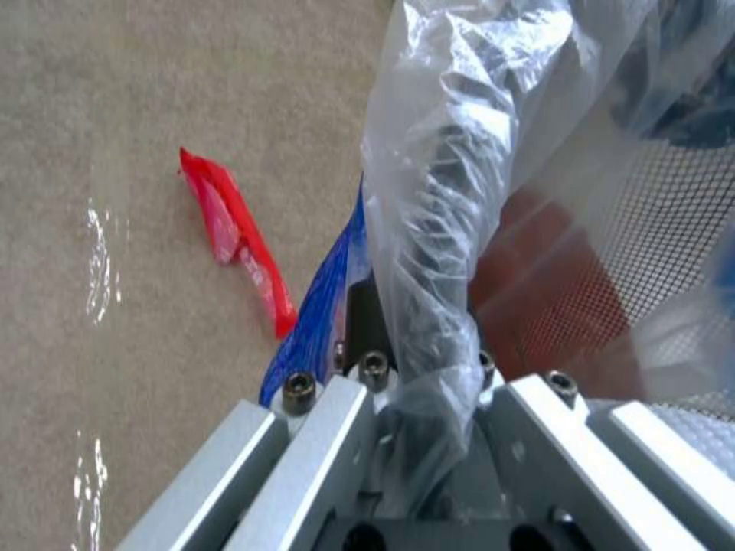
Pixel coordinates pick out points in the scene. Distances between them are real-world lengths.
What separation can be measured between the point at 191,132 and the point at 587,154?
531 millimetres

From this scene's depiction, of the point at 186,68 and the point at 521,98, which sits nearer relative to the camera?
the point at 521,98

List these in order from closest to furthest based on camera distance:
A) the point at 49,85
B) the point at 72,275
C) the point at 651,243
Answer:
the point at 651,243
the point at 72,275
the point at 49,85

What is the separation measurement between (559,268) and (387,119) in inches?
5.60

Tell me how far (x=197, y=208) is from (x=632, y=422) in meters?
0.52

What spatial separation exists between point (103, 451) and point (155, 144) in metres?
0.31

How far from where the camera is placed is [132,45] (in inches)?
22.18

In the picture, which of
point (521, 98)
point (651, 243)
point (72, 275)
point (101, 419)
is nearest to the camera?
point (521, 98)

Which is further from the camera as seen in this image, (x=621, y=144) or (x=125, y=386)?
(x=125, y=386)

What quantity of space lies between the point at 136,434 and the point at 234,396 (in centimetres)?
9.7

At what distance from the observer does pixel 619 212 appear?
18.4 cm

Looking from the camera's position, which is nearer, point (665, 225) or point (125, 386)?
point (665, 225)

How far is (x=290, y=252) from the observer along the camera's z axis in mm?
528

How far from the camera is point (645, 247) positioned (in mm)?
187

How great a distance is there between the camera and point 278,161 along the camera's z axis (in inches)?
23.04

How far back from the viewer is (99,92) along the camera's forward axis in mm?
510

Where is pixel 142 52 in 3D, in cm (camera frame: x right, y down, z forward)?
(-34.3, -25.6, 56.6)

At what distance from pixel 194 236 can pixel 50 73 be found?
10.16 inches

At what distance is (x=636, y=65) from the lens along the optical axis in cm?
13.8

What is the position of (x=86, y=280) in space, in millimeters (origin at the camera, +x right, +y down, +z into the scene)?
(-313, 3, 412)

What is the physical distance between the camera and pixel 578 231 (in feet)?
0.64

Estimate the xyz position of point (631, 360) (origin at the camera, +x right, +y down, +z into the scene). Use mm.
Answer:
(140, 33, 199)

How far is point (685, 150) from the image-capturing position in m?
0.16
